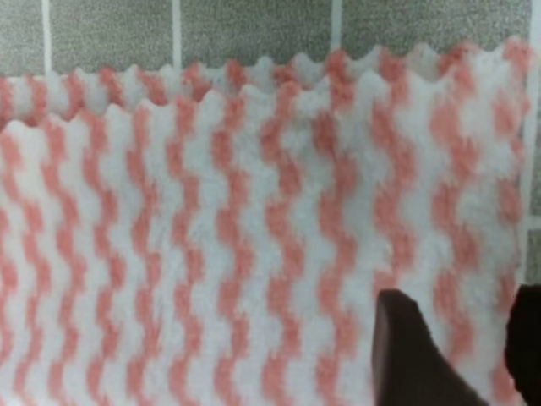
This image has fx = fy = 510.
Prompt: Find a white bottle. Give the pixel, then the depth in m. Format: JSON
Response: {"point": null, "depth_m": null}

Prompt: Say how far the spot at pixel column 103, row 287 is from the spot at pixel column 428, row 44. Give it in m. Format: JSON
Response: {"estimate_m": 0.121}

Prompt: Depth to the spot at pixel column 277, row 85, please. Give it in m. Format: JSON
Response: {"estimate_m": 0.144}

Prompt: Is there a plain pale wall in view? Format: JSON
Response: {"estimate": false}

